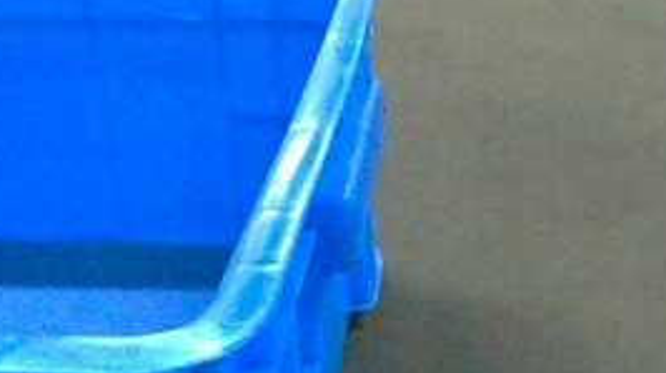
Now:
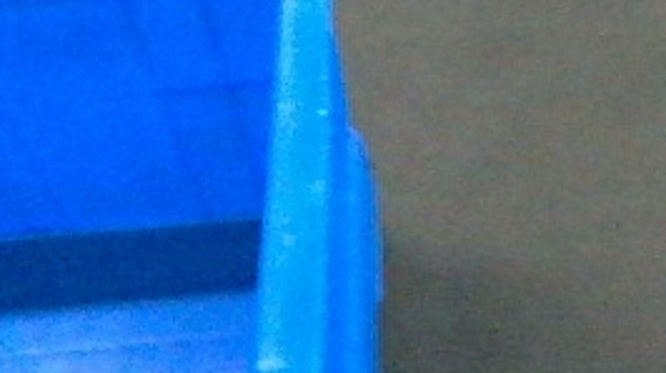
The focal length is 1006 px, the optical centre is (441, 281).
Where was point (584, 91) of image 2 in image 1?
[565, 210]
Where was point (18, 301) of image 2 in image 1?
[78, 279]
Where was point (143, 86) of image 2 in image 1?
[217, 107]
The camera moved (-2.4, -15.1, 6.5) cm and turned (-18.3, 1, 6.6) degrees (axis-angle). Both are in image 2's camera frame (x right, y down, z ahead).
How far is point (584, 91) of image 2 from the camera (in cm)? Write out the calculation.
Same point in image 1: (565, 210)
Lens distortion: small
Without the rotation = (565, 210) rotated by (18.3, -1, -6.6) degrees = (527, -146)
Shift in y = -146 − 91 = -237 px
Pixels from centre = -146 − 281 = -427 px
Depth = (focal length × move down − pixels from centre × move ahead) ÷ shift = (1006 × (-15.1) − (-427) × 6.5) ÷ (-237) = (-15190.6 − (-2775.5)) ÷ (-237) = -12415.1 ÷ (-237) = 52.4 cm
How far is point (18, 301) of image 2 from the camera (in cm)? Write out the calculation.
Same point in image 1: (78, 279)
Lens distortion: small
Without the rotation = (78, 279) rotated by (18.3, -1, -6.6) degrees = (23, -8)
Shift in y = -8 − 301 = -309 px
Pixels from centre = -8 − 281 = -289 px
Depth = (focal length × move down − pixels from centre × move ahead) ÷ shift = (1006 × (-15.1) − (-289) × 6.5) ÷ (-309) = (-15190.6 − (-1878.5)) ÷ (-309) = -13312.1 ÷ (-309) = 43.1 cm
